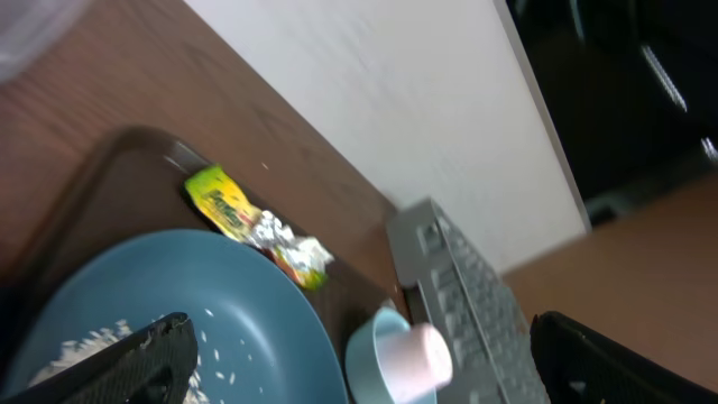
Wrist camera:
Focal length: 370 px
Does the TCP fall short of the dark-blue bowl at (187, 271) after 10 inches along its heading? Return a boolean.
False
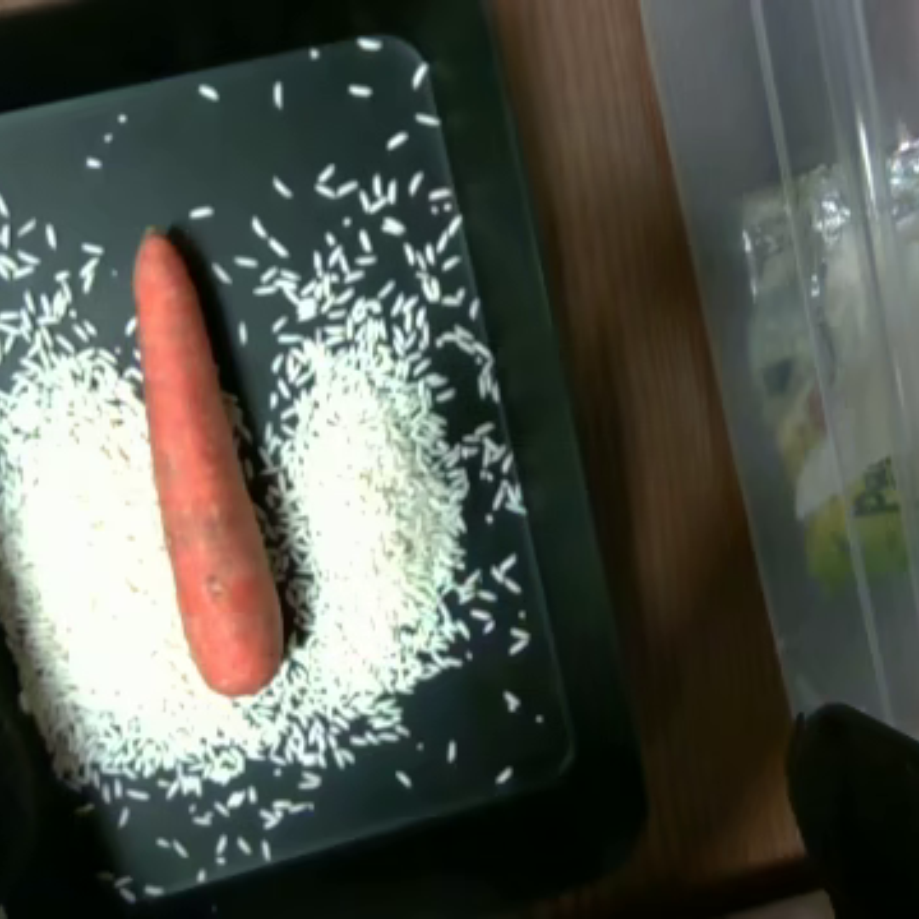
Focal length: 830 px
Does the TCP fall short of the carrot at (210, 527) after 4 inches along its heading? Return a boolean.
True
